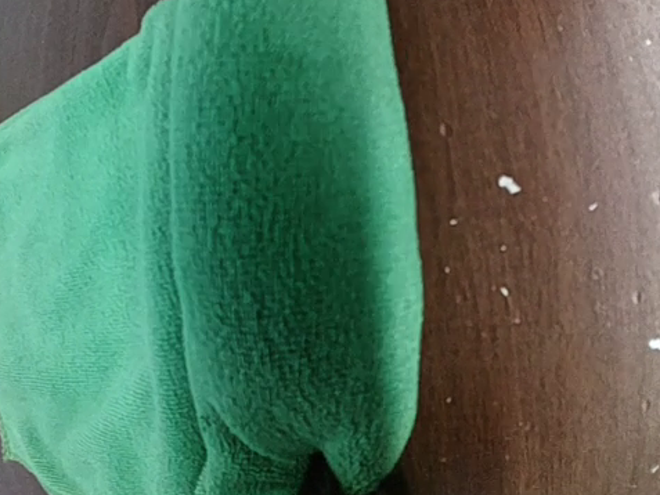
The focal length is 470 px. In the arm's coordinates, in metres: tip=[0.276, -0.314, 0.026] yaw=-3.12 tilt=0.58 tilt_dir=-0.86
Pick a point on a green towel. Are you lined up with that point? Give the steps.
Green towel: at (187, 228)
Where the gripper would land: (384, 438)
Offset right in the picture ≈ -0.027 m
Offset up in the picture ≈ 0.053 m
Picture right, in the arm's axes = (cos(yaw), sin(yaw)) = (cos(-3.12), sin(-3.12)) = (-1.000, -0.022)
Picture up, in the arm's axes = (-sin(yaw), cos(yaw)) = (0.022, -1.000)
Move = offset right × picture right + offset up × picture up = -0.027 × (-1.000, -0.022) + 0.053 × (0.022, -1.000) = (0.028, -0.052) m
New position = tip + move = (0.276, -0.314) + (0.028, -0.052) = (0.304, -0.366) m
Length of the move = √(0.028² + (-0.052)²) = 0.059 m
Lined up (within 0.02 m)? 0.059 ≥ 0.02, so no
